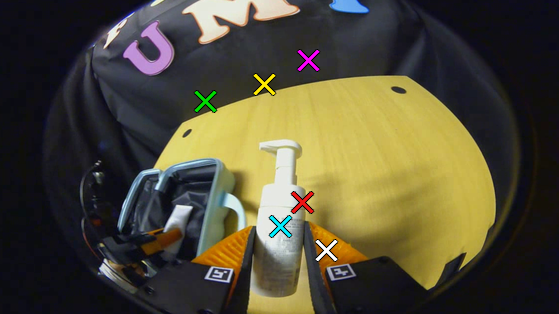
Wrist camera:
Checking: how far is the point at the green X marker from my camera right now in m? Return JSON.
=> {"result_m": 0.678}
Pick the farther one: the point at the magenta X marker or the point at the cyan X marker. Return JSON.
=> {"result": "point at the magenta X marker"}
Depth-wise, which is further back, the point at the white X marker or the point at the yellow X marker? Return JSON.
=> {"result": "point at the yellow X marker"}
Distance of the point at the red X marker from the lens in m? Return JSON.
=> {"result_m": 0.130}
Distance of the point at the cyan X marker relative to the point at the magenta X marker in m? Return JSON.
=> {"result_m": 0.683}
